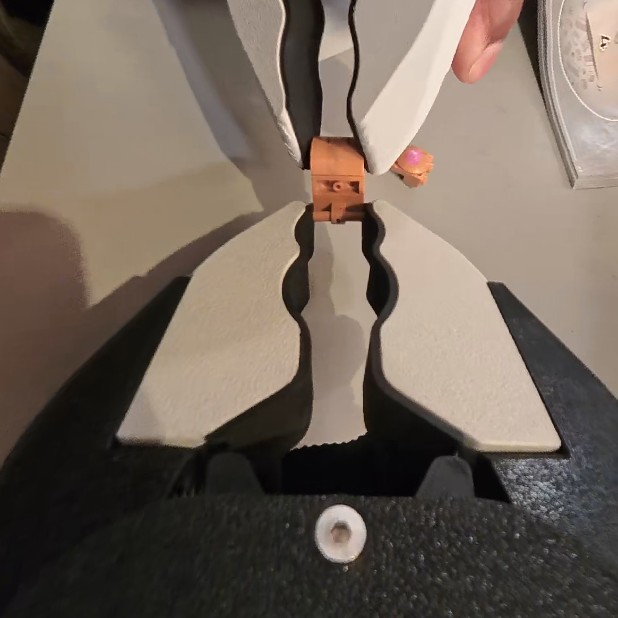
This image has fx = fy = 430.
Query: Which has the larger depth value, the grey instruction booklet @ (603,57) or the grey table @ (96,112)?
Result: The grey instruction booklet
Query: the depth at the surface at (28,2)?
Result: Approximately 14.3cm
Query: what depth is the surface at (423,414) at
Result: Approximately 7.0cm
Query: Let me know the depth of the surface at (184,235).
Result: Approximately 14.8cm
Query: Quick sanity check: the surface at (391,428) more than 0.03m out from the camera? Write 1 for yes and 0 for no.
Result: 1
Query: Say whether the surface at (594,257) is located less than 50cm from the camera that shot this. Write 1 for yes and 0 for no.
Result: 1
